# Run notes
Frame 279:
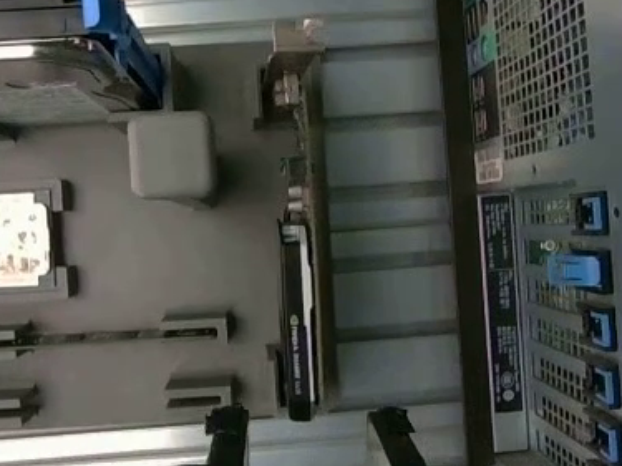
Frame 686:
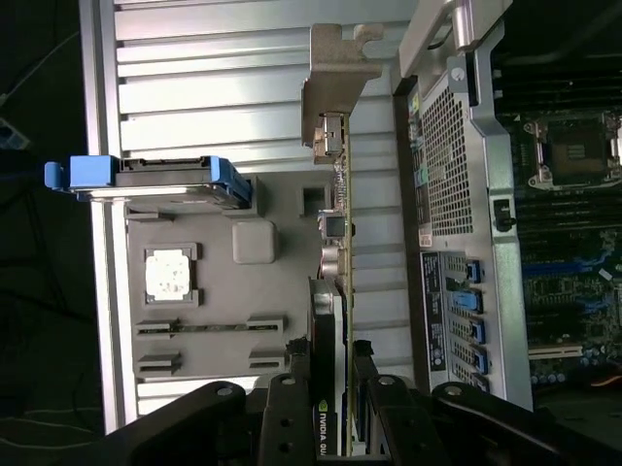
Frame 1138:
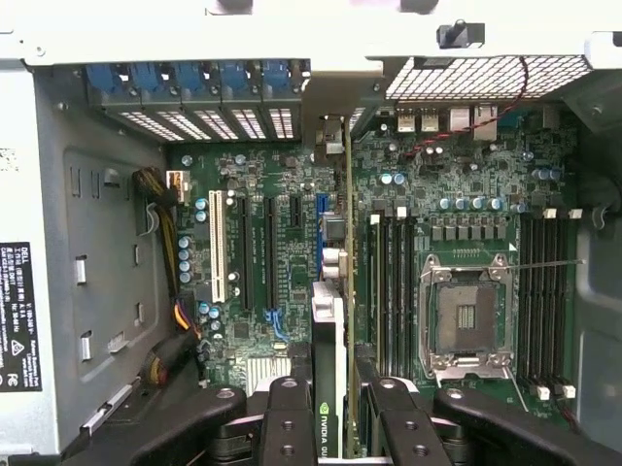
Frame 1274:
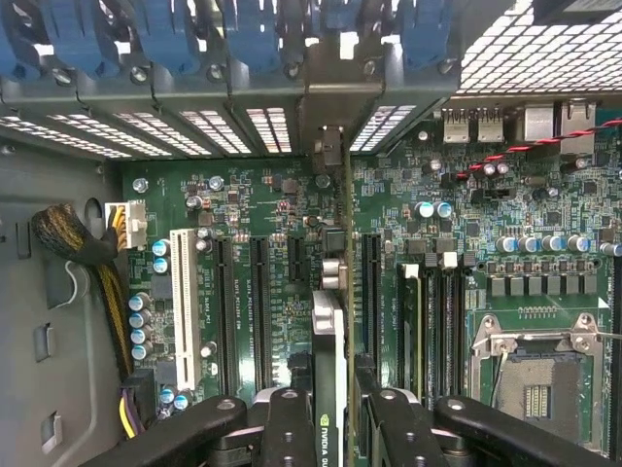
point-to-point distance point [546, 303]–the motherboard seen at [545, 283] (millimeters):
13
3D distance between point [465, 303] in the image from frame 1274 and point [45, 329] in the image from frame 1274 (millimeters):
205
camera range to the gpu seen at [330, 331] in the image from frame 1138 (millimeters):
132
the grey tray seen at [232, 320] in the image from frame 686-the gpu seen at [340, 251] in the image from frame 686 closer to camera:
gpu
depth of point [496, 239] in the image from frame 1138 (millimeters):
306
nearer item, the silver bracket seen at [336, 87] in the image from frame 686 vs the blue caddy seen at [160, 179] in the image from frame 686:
silver bracket
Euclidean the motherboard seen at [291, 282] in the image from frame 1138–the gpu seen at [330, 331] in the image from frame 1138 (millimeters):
174
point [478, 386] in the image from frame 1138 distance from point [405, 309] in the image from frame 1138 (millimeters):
92
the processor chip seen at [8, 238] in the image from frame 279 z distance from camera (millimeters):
337
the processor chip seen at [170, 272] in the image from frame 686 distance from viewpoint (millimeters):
380
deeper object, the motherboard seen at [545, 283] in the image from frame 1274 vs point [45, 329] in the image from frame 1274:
motherboard seen at [545, 283] in the image from frame 1274
